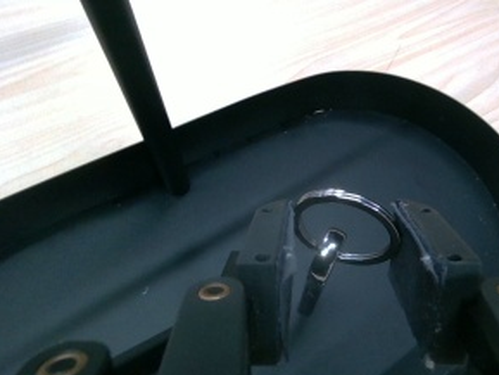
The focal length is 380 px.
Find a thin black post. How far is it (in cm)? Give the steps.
Pixel: (138, 87)
Edges: (127, 99), (157, 85)
Size in pixels = √((157 - 127)² + (99 - 85)²) = 33 px
Actual size ≈ 1.1 cm
Depth = focal length · actual size / size in pixels = 380 · 1.1 / 33 = 12.7 cm
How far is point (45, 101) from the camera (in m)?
0.206
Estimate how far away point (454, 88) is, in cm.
24.8
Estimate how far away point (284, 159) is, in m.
0.202
